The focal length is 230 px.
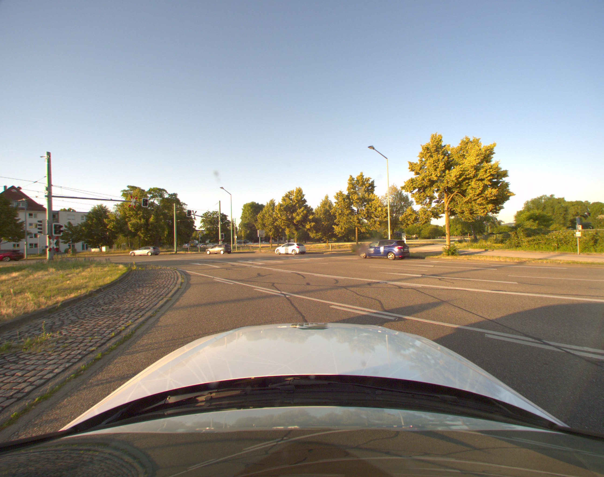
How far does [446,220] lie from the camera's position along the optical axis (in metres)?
19.2

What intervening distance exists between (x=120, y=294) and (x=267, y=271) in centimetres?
611

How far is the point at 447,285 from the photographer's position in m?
7.45

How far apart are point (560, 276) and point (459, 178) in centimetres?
924

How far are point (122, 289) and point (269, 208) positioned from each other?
38580mm

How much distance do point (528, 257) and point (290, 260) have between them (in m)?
17.6

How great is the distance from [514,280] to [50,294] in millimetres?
14382

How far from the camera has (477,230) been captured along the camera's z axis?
40.9 meters

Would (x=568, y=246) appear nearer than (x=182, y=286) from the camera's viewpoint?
No

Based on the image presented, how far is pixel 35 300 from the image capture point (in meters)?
5.20

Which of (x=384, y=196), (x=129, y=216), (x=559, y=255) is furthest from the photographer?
(x=129, y=216)

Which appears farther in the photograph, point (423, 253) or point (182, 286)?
point (423, 253)

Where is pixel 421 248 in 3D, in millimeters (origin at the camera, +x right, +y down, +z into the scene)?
(14012, 1398, 27361)

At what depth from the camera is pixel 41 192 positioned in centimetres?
2115

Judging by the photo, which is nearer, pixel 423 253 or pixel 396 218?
pixel 423 253

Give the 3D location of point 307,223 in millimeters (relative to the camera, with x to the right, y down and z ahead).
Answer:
(200, -1870, 32404)

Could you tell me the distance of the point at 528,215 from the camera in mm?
60391

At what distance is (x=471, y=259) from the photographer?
1597 cm

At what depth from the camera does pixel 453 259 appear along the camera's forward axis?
1667cm

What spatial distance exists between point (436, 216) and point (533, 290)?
15.4 metres

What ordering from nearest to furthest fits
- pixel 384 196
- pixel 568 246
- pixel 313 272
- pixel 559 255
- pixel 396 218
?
pixel 313 272 < pixel 559 255 < pixel 568 246 < pixel 396 218 < pixel 384 196

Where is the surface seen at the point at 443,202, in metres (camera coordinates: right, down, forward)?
(12.66, -3.16, 20.87)

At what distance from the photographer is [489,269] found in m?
11.3
